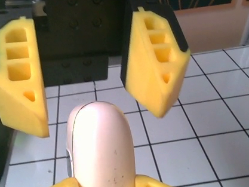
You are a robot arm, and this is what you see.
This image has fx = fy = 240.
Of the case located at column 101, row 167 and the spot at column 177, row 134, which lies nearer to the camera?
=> the case located at column 101, row 167
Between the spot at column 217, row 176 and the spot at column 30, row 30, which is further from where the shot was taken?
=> the spot at column 217, row 176
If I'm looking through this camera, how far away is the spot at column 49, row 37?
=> 0.16 m
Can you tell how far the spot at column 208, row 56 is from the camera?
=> 0.73 m
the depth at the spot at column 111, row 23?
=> 0.17 m
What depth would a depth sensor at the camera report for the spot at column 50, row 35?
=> 0.16 m
